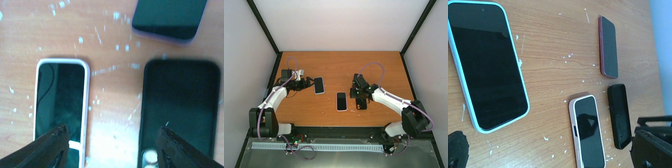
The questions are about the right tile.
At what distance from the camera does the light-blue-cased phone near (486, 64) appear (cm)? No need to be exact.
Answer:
roughly 20 cm
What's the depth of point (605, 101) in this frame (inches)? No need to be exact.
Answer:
roughly 16 in
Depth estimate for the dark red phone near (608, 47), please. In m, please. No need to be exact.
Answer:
roughly 0.43 m
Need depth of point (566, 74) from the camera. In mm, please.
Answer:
roughly 318 mm
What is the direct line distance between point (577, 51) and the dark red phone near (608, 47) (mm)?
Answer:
roughly 118 mm
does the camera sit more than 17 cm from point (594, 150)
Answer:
yes
